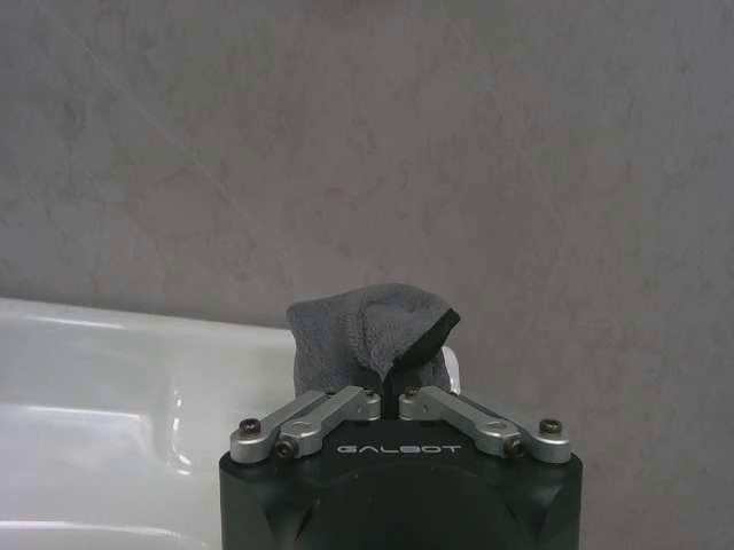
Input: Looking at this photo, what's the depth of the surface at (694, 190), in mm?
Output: Maybe 391 millimeters.
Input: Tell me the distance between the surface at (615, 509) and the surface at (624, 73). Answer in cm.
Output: About 47.0 centimeters apart.
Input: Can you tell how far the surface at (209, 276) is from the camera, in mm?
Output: That's 333 millimeters.
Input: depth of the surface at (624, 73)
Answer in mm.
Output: I'd say 345 millimeters.
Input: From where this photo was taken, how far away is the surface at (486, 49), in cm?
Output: 31.9 centimeters from the camera.
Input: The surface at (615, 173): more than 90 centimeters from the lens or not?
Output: No.
